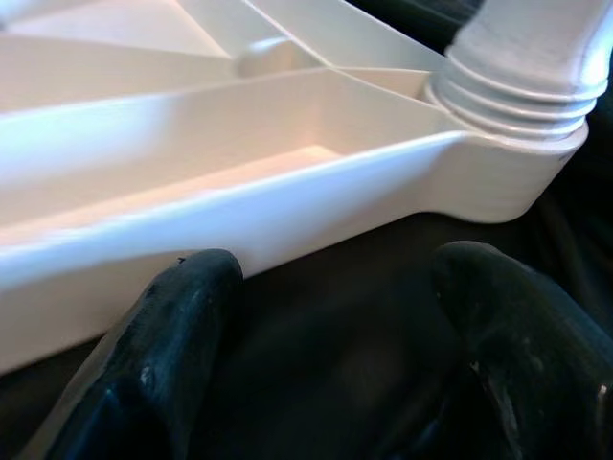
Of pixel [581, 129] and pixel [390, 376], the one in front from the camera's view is pixel [390, 376].
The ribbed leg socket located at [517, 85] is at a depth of 120 mm.
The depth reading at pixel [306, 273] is 118 mm.
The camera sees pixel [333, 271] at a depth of 120 mm.
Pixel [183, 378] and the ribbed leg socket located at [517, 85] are 124 mm apart.
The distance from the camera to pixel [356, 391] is 91 mm.
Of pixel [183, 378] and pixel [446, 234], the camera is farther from pixel [446, 234].
